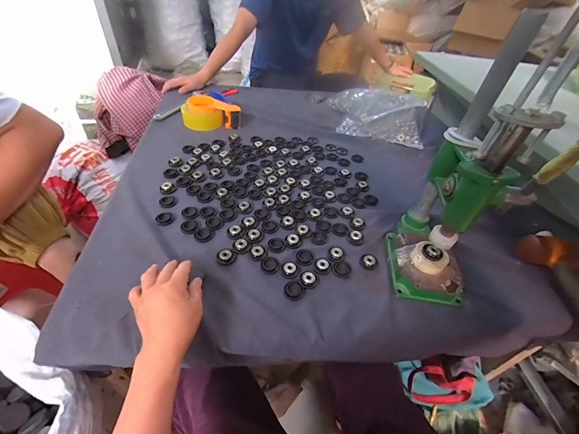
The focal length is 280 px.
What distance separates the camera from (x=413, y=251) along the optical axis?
1.627 feet

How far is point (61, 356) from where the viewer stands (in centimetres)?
37.3

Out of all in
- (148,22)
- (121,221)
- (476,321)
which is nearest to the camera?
(476,321)

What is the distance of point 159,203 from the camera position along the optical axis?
578 mm

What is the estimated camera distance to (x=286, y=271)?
0.488 m

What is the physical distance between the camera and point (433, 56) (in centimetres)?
91.3

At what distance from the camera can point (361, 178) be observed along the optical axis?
710 millimetres

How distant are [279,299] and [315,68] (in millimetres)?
1161

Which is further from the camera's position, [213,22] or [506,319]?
[213,22]

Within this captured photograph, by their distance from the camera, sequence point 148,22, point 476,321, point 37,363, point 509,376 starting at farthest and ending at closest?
1. point 148,22
2. point 509,376
3. point 476,321
4. point 37,363

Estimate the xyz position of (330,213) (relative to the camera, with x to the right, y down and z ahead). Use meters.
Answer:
(0.090, -0.007, 0.609)

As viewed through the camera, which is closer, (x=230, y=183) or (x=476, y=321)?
(x=476, y=321)

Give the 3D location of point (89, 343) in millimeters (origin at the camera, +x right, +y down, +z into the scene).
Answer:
(-272, 172, 381)

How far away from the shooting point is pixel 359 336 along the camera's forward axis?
42.2 centimetres

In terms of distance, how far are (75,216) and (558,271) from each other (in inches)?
51.77

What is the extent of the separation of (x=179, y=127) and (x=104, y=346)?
622 mm

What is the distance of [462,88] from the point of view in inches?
30.31

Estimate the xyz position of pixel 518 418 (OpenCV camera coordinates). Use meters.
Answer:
(0.608, 0.534, 0.743)

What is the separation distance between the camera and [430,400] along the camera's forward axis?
716 mm

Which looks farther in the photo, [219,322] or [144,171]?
[144,171]

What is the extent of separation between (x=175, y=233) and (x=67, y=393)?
26.6cm

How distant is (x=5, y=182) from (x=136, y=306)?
0.335m

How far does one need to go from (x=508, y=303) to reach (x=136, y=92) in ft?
3.969
